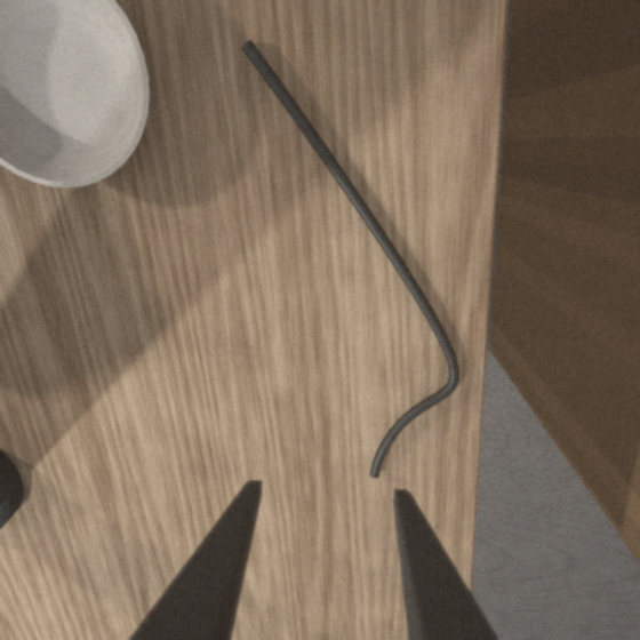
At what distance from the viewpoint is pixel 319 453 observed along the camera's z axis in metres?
0.34

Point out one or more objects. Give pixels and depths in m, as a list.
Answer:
- bowl (69, 90): 0.254 m

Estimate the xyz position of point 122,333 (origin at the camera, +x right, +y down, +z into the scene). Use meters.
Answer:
(-0.131, 0.009, 0.309)

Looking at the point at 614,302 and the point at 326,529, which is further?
the point at 614,302

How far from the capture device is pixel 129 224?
0.929 feet

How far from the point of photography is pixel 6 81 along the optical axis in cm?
25.3

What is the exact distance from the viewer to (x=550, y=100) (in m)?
0.81

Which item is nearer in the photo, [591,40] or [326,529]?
[326,529]

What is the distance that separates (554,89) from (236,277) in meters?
0.77

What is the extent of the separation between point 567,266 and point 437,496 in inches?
23.10

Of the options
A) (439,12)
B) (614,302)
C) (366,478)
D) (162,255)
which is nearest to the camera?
(439,12)

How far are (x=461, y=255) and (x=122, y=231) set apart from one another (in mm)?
206

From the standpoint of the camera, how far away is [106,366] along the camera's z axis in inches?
12.55

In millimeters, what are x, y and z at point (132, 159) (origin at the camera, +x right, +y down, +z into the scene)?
(-109, -93, 270)

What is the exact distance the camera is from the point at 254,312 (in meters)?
0.30

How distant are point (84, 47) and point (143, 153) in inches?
2.29

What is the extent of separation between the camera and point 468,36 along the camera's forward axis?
0.24 metres

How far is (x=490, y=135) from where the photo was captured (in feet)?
0.84
